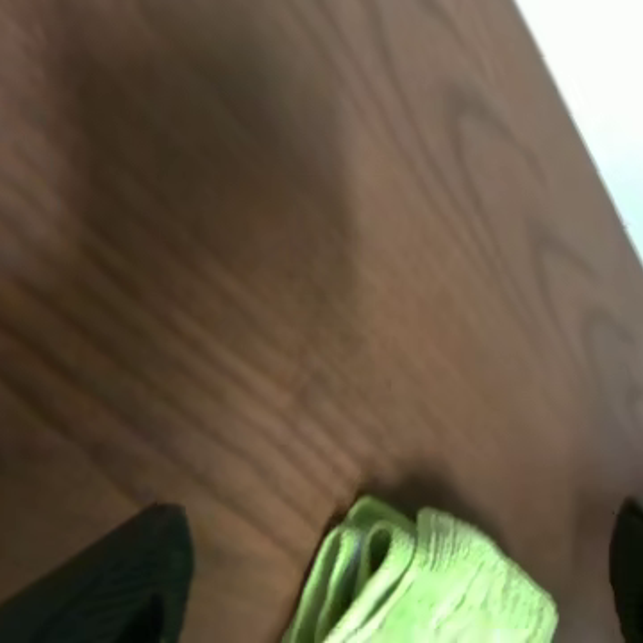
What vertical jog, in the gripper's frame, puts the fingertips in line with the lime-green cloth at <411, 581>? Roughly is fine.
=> 5 in down
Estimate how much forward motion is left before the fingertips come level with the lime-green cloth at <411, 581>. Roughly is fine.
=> 4 in
